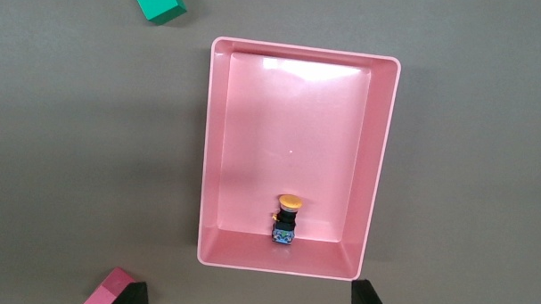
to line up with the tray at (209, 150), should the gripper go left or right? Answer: left
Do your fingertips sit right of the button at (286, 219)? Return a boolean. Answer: false
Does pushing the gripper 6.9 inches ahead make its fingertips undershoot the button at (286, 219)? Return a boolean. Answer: true
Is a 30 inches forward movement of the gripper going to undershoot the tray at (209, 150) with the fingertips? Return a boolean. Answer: false
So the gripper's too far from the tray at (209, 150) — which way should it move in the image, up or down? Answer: up
